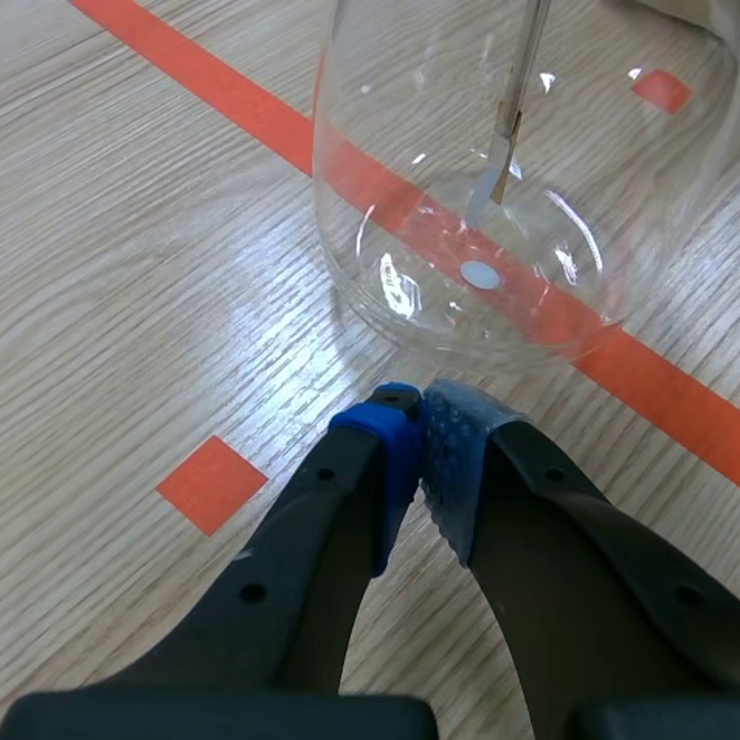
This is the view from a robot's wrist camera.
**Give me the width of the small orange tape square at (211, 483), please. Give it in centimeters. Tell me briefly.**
About 1.9 centimetres across.

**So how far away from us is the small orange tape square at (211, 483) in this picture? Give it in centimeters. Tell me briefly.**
Maybe 15.2 centimetres.

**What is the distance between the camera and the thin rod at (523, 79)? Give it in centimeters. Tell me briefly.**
Roughly 13.0 centimetres.

